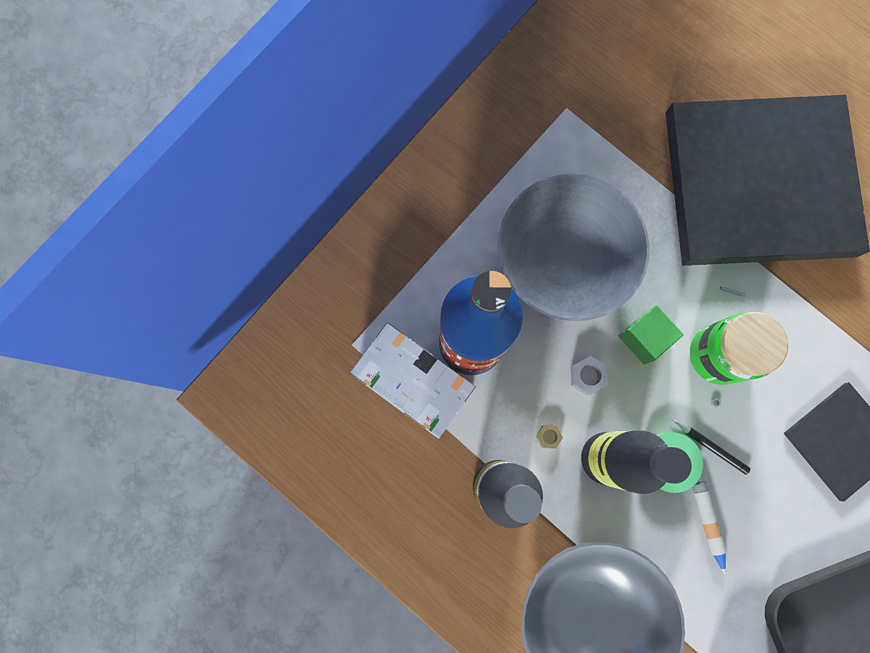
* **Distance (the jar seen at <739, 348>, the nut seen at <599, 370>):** 0.15 m.
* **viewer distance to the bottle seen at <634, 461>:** 0.65 m.
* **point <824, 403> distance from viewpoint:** 0.82 m.
